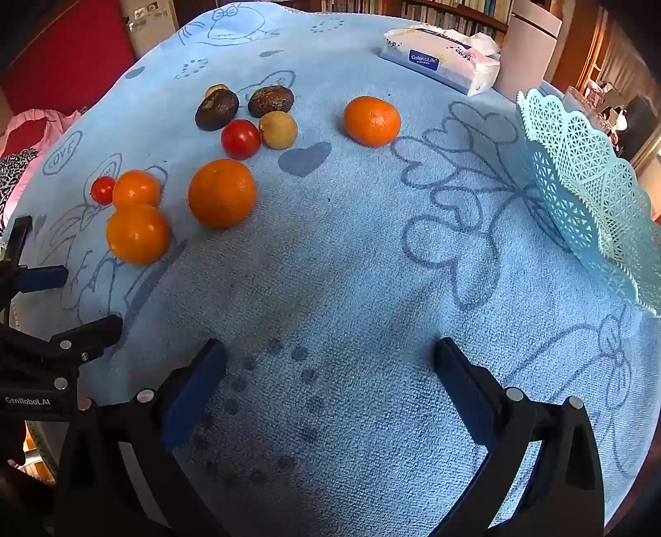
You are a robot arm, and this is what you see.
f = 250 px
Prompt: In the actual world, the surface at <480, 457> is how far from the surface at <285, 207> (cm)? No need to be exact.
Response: 16 cm

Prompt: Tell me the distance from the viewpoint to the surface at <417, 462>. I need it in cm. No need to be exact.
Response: 8 cm

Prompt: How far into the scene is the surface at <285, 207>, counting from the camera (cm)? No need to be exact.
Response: 13 cm

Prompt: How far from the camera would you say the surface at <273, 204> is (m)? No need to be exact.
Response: 0.13 m

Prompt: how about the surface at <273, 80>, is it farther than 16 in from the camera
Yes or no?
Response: no

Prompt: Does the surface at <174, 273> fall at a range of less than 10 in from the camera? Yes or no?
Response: yes

